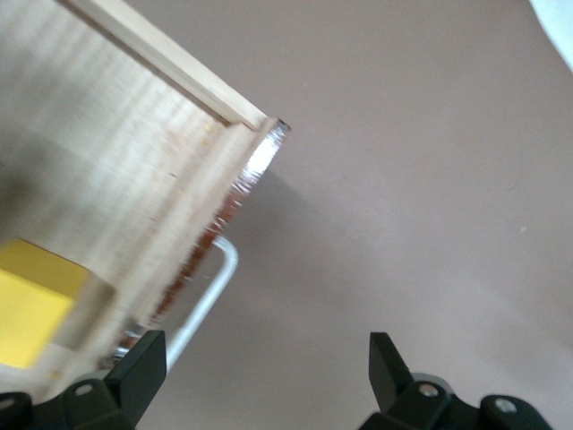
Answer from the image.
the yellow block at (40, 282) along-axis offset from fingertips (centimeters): 4
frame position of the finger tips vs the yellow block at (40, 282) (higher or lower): lower
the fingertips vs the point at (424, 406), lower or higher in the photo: higher
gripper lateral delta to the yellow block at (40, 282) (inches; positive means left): 5
